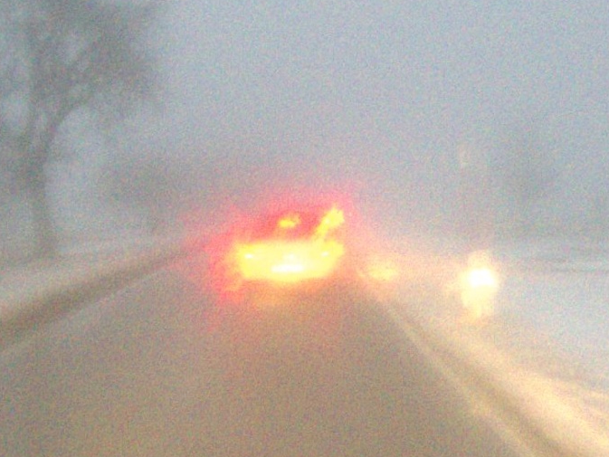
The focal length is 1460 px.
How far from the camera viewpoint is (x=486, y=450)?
9335mm

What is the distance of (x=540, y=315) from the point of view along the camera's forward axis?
68.2 feet

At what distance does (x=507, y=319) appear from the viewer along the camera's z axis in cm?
1881

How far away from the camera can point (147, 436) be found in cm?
985

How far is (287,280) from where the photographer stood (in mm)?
23969

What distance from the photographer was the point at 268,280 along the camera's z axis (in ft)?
79.0

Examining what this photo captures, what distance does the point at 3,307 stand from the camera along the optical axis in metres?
21.0
